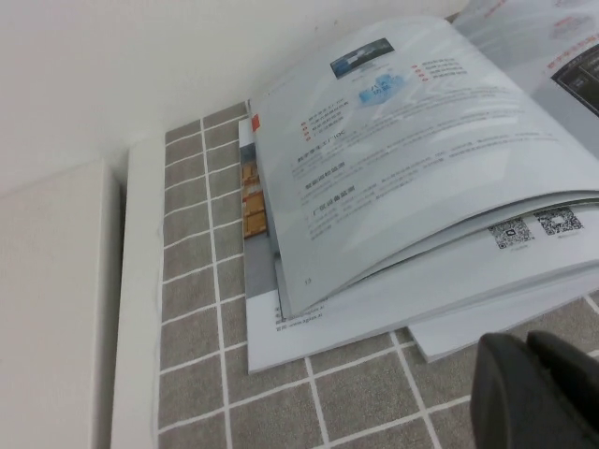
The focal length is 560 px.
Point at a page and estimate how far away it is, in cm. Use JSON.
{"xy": [396, 136], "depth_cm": 37.1}
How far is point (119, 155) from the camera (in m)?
0.559
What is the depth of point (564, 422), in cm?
7.7
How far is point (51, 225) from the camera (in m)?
0.493
